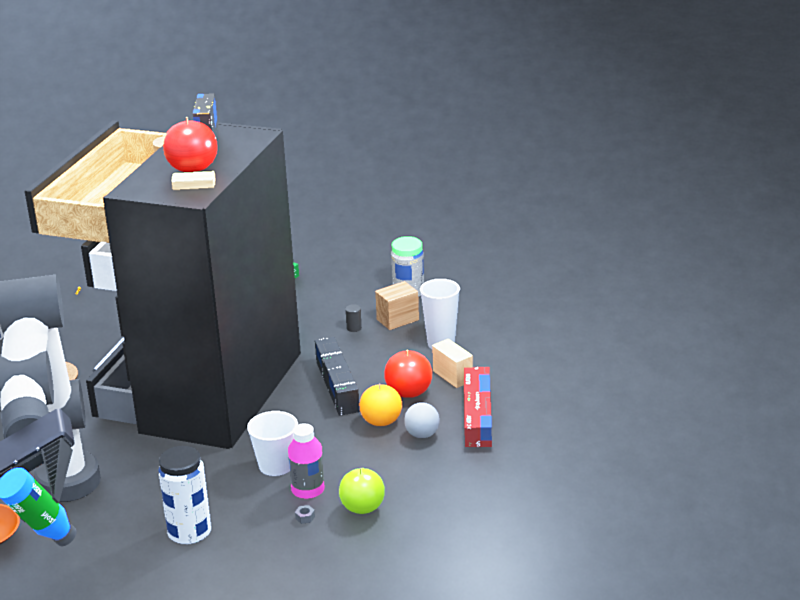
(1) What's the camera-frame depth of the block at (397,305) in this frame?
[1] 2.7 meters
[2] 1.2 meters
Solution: [1]
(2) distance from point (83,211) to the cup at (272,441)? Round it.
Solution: 0.5 meters.
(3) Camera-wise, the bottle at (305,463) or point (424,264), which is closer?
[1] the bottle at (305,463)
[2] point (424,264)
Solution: [1]
